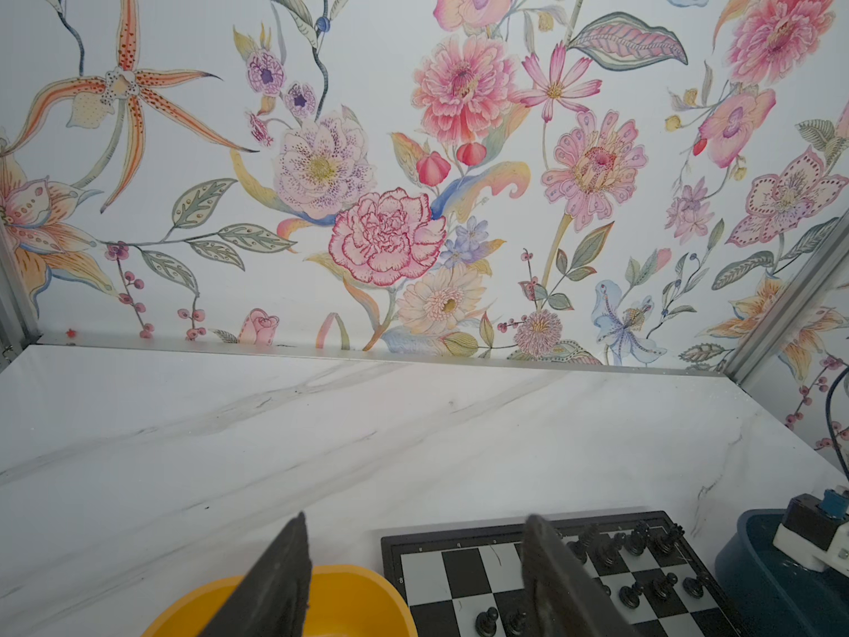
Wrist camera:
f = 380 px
In image space, the end effector points at the board at (453, 572) after moving down.
Looking through the wrist camera, the vertical separation between the gripper's forward line and the yellow tray at (361, 632) is 224 millimeters down.
To be in line with the board at (453, 572), the fingertips should slide 33 millimeters to the right.
In the gripper's forward direction, the gap from the tips to the board at (453, 572) measures 133 millimeters.
Ignoring sideways offset, the yellow tray at (361, 632) is ahead of the fingertips along the approach axis by 90 millimeters.
